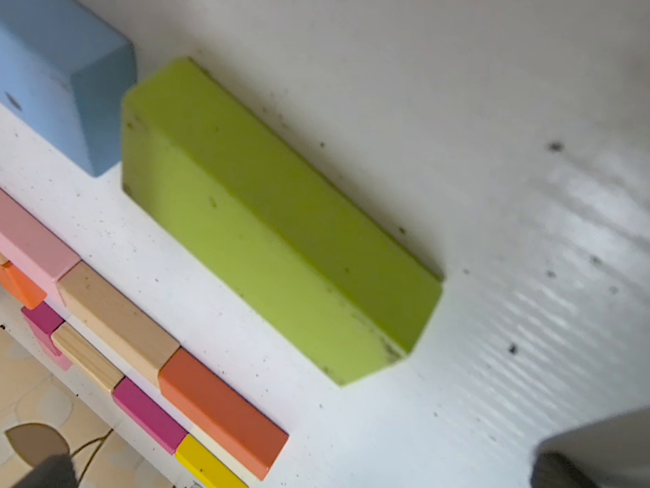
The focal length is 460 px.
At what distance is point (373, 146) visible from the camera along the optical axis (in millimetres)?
71

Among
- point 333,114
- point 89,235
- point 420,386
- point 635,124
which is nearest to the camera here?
point 635,124

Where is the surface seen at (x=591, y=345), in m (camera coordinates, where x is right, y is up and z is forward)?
(0.040, -0.014, 0.074)

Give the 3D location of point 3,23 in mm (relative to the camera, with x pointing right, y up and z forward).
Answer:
(-59, 38, 80)

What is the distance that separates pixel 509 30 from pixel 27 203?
0.689ft

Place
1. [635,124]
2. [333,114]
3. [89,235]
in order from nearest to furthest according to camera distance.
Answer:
[635,124] → [333,114] → [89,235]

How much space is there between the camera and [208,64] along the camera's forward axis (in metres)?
0.078

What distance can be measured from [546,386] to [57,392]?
943 millimetres

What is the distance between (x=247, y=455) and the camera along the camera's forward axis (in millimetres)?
184

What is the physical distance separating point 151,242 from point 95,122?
5.9cm

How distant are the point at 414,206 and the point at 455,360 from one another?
0.036 metres

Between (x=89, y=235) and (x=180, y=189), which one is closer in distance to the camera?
(x=180, y=189)

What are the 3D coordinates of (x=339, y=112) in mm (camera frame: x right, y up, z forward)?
(2, 19, 70)

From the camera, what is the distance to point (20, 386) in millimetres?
825

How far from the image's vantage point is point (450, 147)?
0.209 feet

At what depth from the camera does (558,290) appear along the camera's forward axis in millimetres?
70

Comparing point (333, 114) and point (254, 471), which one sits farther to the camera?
point (254, 471)

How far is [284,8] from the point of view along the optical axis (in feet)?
0.205

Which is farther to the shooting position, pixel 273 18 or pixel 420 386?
pixel 420 386

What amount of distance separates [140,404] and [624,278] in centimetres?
32.8

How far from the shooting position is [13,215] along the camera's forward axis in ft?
0.667

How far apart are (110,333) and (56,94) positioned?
0.454 ft

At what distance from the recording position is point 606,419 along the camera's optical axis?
0.082m
